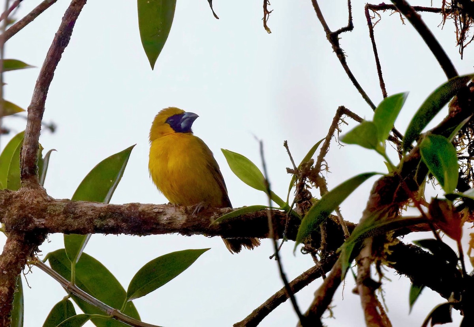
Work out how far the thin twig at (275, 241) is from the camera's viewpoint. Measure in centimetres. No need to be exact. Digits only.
63
